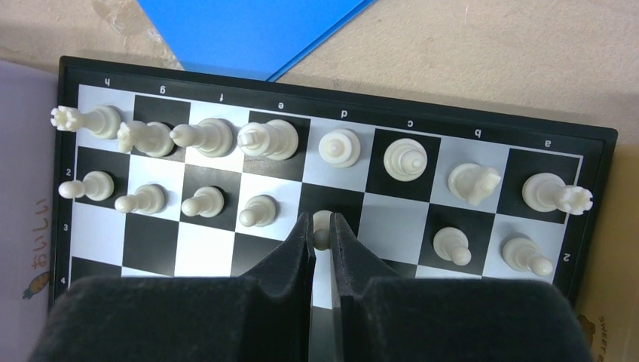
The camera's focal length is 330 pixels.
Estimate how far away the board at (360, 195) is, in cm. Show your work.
Physical size ≈ 27.9 cm
Endpoints: (55, 179), (597, 208)
Size in the image = sqrt((597 - 55)^2 + (208 - 179)^2) = 543 px
Distance = focal length * physical size / size in the image = 330 * 27.9 / 543 = 17.0 cm
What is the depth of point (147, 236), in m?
0.177
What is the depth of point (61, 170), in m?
0.179
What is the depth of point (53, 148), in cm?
18.0
